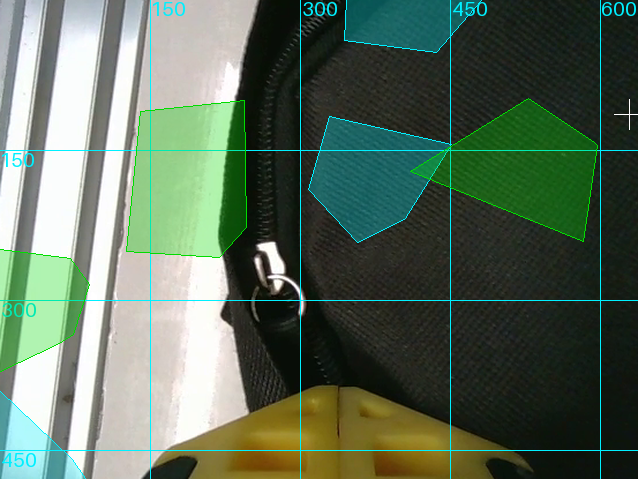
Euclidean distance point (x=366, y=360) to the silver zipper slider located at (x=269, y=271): 2.8 cm
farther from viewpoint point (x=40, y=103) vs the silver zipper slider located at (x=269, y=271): Point (x=40, y=103)
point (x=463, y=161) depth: 9.3 cm
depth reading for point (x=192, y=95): 20.3 cm
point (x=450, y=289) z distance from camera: 8.9 cm
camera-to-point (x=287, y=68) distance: 9.8 cm
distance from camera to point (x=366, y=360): 9.4 cm
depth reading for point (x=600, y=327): 8.2 cm
